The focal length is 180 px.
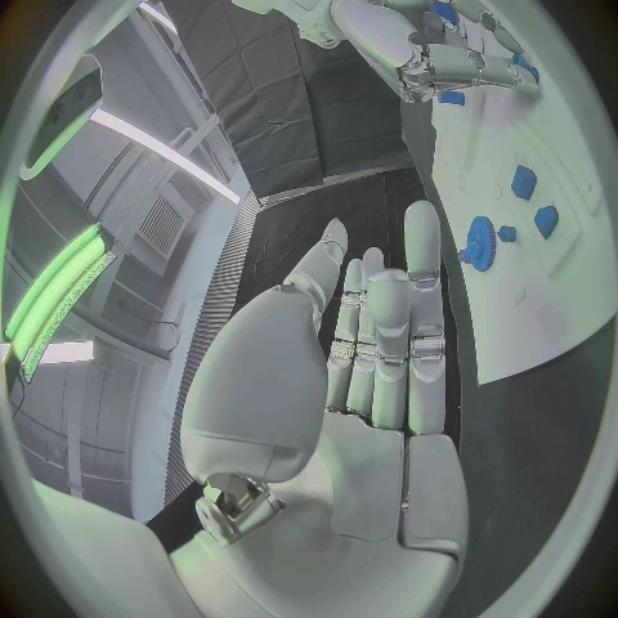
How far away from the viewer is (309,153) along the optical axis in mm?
1069

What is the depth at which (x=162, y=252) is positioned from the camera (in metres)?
1.64

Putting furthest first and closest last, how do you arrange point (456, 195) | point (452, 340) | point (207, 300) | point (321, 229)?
1. point (207, 300)
2. point (321, 229)
3. point (452, 340)
4. point (456, 195)

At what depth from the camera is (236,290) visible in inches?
51.81

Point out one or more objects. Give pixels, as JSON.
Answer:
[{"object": "gear", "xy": [480, 240]}]

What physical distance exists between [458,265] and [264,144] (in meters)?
1.33

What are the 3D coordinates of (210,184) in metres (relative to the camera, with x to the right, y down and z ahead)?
(-1.115, -1.092, 1.563)

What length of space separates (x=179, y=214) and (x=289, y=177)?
5.363 feet

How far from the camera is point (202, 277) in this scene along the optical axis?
1.63m

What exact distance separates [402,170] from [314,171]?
64.2 centimetres

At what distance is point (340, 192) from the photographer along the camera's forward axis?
113.9 cm

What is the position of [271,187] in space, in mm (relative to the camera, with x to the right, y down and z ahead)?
(-345, -819, 1322)

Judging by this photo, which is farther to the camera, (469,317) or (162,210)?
(162,210)

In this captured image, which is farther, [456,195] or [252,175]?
[252,175]

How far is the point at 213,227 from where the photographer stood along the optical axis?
6.305ft

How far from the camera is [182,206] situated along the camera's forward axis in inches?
70.57

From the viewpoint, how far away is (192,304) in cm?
154.4

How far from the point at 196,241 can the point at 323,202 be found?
1.79 metres
